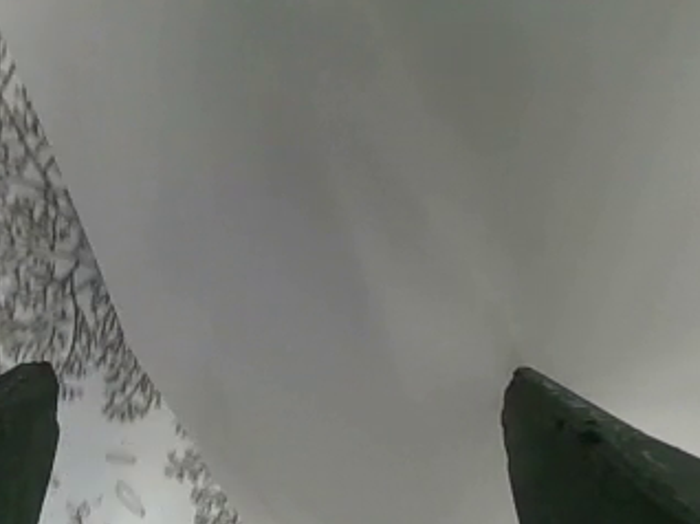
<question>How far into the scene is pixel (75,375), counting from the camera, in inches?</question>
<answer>6.4 inches</answer>
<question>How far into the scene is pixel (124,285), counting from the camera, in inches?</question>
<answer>6.3 inches</answer>
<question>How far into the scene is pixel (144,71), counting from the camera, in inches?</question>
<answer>5.9 inches</answer>
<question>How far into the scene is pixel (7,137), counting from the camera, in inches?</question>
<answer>5.9 inches</answer>
